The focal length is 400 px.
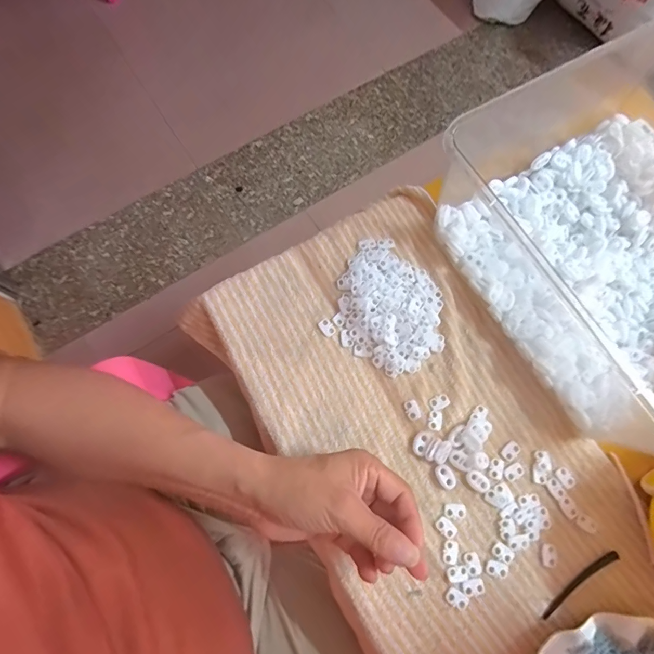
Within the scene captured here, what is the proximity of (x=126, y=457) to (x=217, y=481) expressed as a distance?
0.08 metres

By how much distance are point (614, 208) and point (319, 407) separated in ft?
1.22

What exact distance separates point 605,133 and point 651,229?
0.374 feet

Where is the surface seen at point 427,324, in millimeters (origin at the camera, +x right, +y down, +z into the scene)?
(101, -3, 400)

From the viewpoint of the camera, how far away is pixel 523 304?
0.39 meters

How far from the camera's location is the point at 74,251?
93.7 cm

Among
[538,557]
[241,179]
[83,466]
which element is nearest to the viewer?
[83,466]

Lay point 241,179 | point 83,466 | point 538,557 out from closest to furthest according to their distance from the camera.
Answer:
point 83,466, point 538,557, point 241,179

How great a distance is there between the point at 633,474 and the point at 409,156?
2.841ft

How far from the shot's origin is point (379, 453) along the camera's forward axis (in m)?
0.37

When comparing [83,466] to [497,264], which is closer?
[83,466]

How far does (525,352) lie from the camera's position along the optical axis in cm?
37.5

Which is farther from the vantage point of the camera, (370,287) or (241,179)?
(241,179)

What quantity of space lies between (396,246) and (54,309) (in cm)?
84.3

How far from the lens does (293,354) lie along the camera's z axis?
39.6 centimetres

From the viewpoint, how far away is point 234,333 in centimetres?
40.0

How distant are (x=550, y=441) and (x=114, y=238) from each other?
0.97 metres

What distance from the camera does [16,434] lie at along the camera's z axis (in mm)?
302

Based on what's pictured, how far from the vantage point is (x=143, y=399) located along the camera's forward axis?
32.5 centimetres

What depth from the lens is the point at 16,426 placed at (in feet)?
0.98

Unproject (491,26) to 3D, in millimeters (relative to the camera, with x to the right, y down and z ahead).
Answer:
(499, -914, 1215)

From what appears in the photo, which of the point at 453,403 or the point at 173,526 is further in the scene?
the point at 453,403

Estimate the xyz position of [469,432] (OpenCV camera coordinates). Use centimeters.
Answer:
(13.0, 9.6, 36.4)
